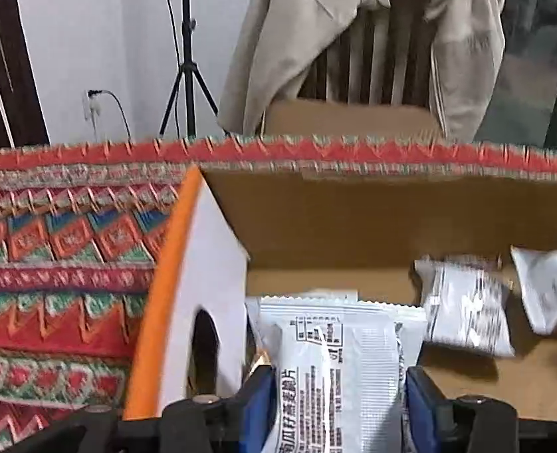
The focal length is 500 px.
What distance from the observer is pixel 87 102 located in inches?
52.47

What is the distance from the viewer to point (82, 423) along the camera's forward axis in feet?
0.29

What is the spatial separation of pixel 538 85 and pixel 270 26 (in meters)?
1.75

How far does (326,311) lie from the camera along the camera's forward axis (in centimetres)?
15.4

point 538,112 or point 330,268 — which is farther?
point 538,112

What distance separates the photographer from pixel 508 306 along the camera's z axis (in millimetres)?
266

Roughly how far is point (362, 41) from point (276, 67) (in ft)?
0.65

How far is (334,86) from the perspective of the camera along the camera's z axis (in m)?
1.08

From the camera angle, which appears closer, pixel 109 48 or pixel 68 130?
pixel 68 130

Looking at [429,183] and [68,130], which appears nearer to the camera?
[429,183]

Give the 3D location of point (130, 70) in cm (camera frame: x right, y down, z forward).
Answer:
(-53.3, -55.2, 165.3)

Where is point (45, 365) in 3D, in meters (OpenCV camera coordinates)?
(-0.126, 0.071, 0.236)

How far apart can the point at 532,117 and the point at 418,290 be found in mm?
2133

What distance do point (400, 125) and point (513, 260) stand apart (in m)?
0.78

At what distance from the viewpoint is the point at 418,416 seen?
0.11 m

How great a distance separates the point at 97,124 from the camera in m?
1.40

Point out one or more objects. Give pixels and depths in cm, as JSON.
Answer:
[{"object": "white snack packet", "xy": [335, 386], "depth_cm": 13.9}, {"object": "cardboard box", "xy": [412, 219], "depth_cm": 27.9}]

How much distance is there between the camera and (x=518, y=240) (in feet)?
0.94
